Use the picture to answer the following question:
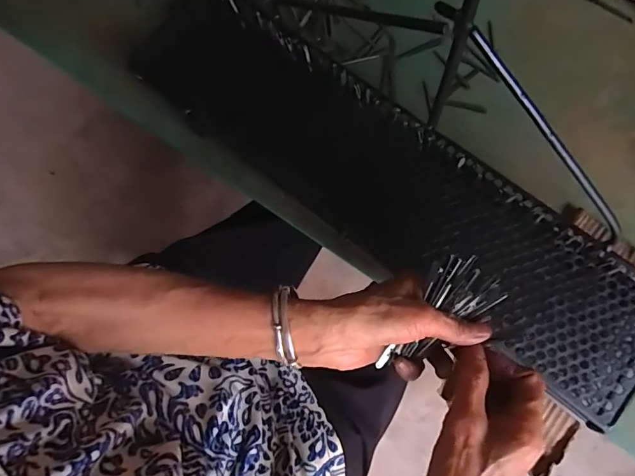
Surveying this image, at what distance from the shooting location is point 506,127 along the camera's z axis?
48.3cm

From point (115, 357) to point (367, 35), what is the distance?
1.484 ft

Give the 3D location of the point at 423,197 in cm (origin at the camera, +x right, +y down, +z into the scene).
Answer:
(10.9, -4.1, 42.4)

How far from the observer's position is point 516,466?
0.274 metres

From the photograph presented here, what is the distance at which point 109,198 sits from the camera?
3.821ft

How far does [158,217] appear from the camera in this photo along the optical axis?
3.738 feet

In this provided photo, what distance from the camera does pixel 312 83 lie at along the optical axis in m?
0.462

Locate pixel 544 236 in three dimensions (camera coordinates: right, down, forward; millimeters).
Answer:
(222, -2, 398)

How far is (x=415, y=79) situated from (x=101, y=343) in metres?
0.434

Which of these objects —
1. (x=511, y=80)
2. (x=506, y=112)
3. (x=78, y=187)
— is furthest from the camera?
(x=78, y=187)

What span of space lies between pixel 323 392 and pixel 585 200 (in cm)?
37.3

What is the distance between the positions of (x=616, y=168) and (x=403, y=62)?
0.284 m

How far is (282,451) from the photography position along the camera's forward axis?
1.479 ft

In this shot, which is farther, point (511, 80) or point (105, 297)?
point (105, 297)

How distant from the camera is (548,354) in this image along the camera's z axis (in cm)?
37.9

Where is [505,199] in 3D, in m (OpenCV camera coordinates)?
(0.188, -0.039, 0.409)

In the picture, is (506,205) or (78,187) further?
(78,187)

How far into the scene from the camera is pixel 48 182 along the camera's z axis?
3.968 feet

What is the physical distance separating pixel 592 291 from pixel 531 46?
0.314m

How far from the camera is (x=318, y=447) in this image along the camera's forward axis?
0.459 meters

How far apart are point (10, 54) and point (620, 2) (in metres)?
1.384

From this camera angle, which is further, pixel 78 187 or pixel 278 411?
pixel 78 187

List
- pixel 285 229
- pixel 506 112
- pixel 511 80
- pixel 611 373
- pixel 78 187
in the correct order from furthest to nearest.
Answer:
pixel 78 187 > pixel 285 229 > pixel 506 112 > pixel 611 373 > pixel 511 80
